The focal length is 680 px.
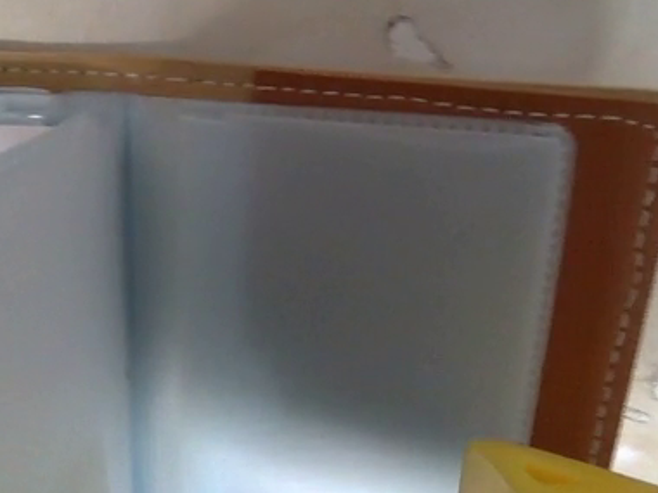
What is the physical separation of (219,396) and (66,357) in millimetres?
30

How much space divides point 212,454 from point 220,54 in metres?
0.063

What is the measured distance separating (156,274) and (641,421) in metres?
0.097

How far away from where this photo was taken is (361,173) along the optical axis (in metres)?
0.091

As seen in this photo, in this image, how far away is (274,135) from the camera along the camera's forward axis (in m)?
0.090

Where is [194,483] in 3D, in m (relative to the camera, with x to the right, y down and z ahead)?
(-0.022, 0.038, 0.111)

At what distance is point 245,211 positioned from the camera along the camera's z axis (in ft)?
0.308

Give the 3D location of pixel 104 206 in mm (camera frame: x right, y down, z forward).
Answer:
(-31, -5, 90)

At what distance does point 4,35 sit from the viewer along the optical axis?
0.097m

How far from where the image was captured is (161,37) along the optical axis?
3.96 inches

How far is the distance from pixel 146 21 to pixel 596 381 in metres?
0.085

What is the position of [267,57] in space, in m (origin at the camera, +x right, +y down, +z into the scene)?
(-0.010, -0.029, 0.104)

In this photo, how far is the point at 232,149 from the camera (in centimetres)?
9.2

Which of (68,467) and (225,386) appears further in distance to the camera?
(225,386)

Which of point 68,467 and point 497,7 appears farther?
point 497,7

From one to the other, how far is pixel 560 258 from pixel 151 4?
70mm

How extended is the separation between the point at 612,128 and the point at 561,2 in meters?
0.027

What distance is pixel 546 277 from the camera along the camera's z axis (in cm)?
9.6

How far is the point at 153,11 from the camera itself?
0.099m

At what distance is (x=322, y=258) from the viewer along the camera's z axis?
9.5cm
